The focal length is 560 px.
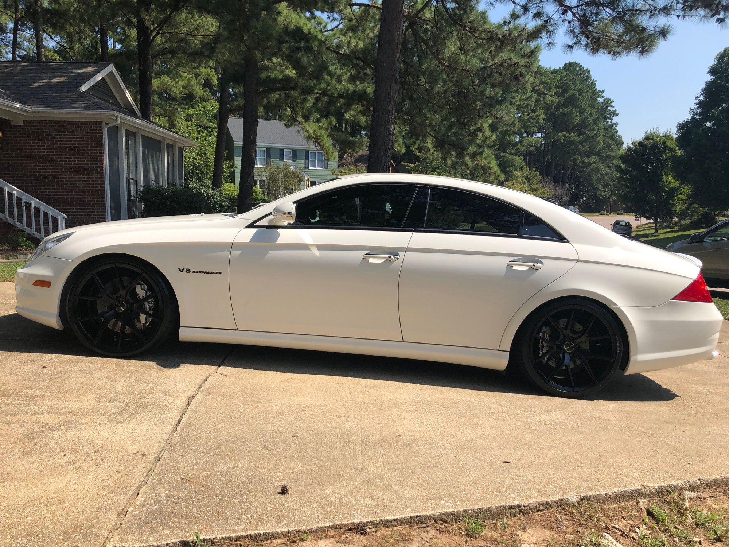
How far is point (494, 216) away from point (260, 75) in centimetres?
1726

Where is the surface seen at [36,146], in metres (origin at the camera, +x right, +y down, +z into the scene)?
(-8.06, -3.12, 13.73)

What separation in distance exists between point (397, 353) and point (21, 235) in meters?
11.3

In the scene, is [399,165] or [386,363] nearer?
[386,363]

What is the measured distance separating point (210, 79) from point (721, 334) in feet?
99.4

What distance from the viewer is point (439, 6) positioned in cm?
1448

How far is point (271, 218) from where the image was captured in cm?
416

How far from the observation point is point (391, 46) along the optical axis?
429 inches

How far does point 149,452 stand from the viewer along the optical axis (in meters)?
2.79

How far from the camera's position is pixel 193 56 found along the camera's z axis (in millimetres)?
23875

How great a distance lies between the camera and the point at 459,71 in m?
15.8

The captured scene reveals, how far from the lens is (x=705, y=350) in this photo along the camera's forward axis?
402 cm

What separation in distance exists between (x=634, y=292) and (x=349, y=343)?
6.66 feet

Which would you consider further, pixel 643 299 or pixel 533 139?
pixel 533 139

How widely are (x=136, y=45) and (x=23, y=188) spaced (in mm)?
13004

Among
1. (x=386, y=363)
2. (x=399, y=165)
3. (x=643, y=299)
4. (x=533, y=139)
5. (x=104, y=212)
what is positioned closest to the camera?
(x=643, y=299)

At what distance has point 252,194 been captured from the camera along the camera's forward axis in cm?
2017

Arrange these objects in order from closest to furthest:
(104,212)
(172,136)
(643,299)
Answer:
(643,299), (104,212), (172,136)

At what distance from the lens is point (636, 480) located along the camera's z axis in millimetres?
2701

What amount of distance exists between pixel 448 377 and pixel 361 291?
100 cm

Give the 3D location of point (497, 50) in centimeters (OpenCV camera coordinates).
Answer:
(352, -589, 1473)

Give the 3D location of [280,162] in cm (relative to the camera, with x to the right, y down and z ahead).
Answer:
(-731, -961, 4834)
